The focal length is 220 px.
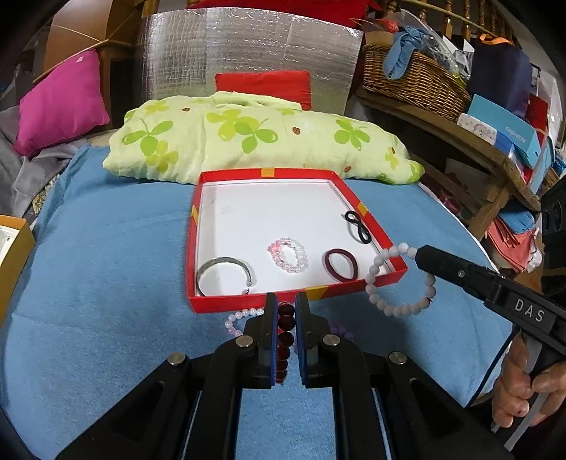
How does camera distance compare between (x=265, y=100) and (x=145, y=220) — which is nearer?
(x=145, y=220)

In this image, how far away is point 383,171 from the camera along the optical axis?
1.563 ft

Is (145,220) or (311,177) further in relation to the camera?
(311,177)

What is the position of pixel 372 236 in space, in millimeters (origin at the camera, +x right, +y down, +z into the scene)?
(142, -10, 324)

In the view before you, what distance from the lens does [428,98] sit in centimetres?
50.5

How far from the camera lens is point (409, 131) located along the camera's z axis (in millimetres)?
875

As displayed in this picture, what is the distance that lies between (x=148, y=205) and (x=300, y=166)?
0.994ft

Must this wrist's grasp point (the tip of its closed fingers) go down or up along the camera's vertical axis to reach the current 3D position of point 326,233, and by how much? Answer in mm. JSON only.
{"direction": "up", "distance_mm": 50}

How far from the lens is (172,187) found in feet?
1.232

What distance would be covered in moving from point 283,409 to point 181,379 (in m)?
0.141

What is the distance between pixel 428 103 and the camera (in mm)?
520

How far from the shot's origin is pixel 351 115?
0.970m

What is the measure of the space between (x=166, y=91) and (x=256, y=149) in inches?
29.81

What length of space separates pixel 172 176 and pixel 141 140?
0.343 feet

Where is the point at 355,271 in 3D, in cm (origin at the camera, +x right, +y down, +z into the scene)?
(9.2, 3.7, 26.4)

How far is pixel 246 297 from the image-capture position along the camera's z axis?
19.8 cm

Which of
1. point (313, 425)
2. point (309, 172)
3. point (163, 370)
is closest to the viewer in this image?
point (163, 370)

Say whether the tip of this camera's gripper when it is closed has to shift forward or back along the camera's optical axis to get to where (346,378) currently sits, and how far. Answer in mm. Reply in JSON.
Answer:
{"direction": "back", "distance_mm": 72}

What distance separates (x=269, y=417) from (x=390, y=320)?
0.570ft

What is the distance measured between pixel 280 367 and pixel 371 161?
48.4cm

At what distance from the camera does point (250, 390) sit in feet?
0.524

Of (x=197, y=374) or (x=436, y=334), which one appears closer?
(x=197, y=374)

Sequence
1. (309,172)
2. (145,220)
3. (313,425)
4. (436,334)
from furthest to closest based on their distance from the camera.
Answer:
1. (309,172)
2. (145,220)
3. (436,334)
4. (313,425)

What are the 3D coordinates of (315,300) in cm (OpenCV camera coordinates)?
(3.6, 6.5, 23.6)

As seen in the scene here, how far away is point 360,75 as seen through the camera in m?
0.781

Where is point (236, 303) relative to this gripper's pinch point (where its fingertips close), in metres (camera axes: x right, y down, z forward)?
(-0.045, 0.023, 0.071)

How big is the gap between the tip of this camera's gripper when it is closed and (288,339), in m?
0.026
